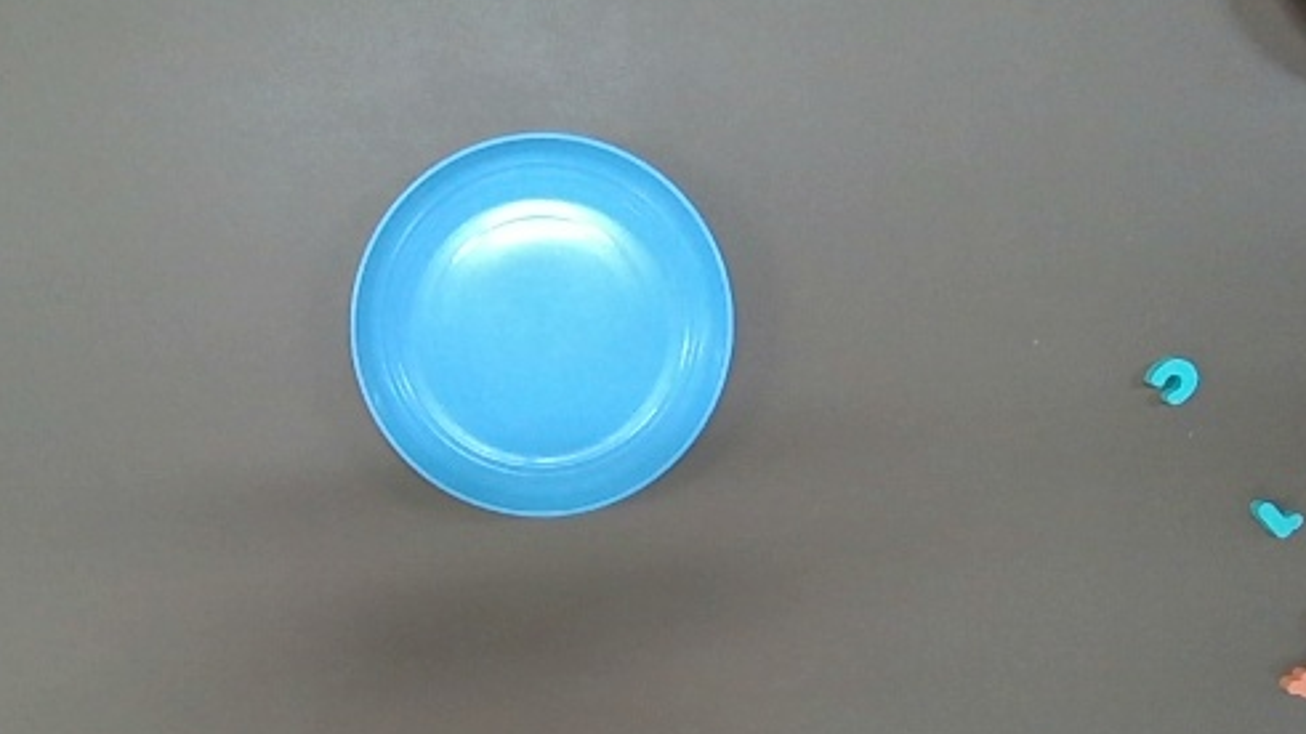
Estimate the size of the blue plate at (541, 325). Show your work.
Physical size ≈ 20.0 cm
Edge pixels: (349, 325), (735, 325)
Size in the image = 735 - 349 = 386 px
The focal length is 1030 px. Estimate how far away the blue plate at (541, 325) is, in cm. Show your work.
Distance = focal length × physical size / size in the image = 1030 × 20.0 / 386 = 53.4 cm
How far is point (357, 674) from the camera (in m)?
0.602
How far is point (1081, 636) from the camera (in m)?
0.596
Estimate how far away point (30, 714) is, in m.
0.608
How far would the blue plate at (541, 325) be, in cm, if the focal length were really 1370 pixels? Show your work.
Distance = focal length × physical size / size in the image = 1370 × 20.0 / 386 = 71.0 cm
